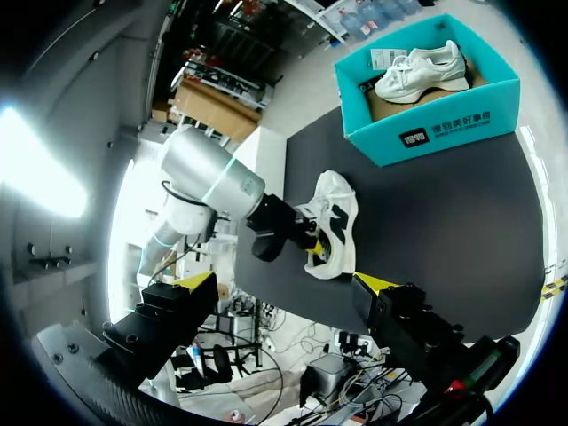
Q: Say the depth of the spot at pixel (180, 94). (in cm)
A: About 257.5 cm
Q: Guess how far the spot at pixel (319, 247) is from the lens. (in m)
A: About 0.411 m
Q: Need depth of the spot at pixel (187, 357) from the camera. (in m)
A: About 2.623 m
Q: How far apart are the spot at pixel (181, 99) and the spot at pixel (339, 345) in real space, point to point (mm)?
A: About 4108 mm
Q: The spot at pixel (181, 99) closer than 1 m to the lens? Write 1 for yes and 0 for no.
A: 0
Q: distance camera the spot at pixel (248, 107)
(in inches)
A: About 125.2 in
